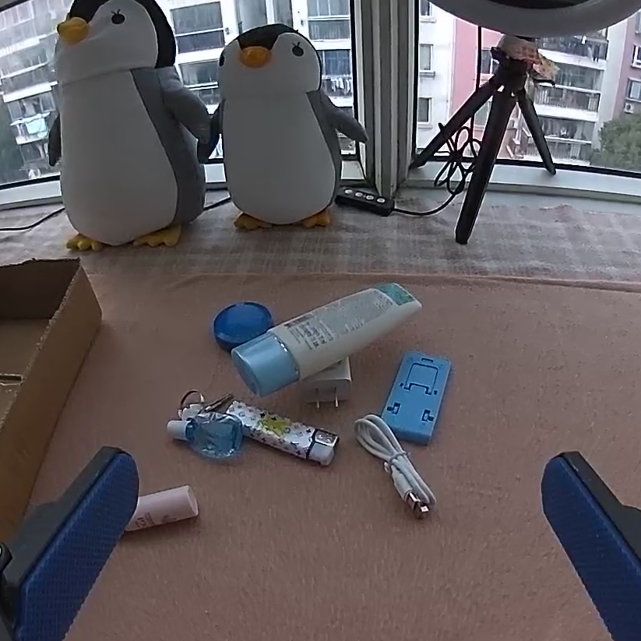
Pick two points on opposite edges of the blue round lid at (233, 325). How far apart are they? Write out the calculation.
True span ≈ 5.1 cm
Opposite edges: (213, 336), (268, 308)
Span in pixels = √((268 − 213)² + (336 − 308)²) = 62 px
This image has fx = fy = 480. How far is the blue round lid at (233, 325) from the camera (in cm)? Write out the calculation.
Distance = focal length × true span / span in pixels = 480 × 5.1 / 62 = 39.5 cm
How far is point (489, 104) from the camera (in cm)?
45.9
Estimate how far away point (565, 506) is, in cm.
9.1
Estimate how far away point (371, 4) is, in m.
0.419
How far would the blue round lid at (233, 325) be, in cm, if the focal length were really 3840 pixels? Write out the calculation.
Distance = focal length × true span / span in pixels = 3840 × 5.1 / 62 = 315.9 cm
